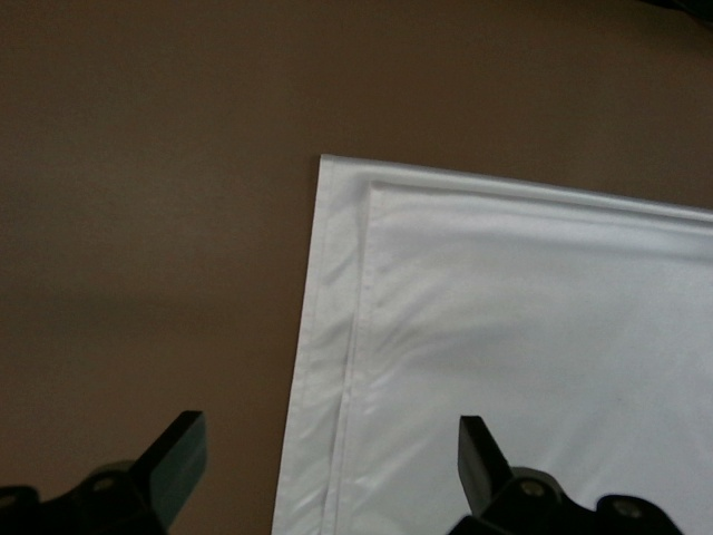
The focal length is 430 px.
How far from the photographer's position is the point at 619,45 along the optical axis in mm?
347

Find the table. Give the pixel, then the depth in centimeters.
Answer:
(146, 223), 33.4 centimeters

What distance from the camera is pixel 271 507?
365 mm

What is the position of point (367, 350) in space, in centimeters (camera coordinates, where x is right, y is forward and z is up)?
(0.6, 35.5, -6.4)

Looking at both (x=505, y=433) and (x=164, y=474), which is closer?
(x=164, y=474)

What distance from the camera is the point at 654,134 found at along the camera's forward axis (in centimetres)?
35.7

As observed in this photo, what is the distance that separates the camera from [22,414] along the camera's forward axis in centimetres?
34.2

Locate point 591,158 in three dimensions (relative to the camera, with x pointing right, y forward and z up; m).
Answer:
(0.191, 0.355, 0.094)

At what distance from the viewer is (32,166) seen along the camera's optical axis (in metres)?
0.32

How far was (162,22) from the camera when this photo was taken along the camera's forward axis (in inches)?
12.63

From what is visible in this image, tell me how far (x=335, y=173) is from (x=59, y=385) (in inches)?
10.91

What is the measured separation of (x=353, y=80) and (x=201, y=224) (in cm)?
16.4

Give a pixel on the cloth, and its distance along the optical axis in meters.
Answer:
(535,357), 0.368 meters

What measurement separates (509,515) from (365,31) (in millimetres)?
339

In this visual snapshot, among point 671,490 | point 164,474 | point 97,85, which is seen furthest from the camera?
point 671,490

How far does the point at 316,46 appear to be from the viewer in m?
0.33

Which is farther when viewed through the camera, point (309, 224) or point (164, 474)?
point (309, 224)

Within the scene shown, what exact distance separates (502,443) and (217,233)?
0.979 feet

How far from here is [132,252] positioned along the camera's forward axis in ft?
1.10
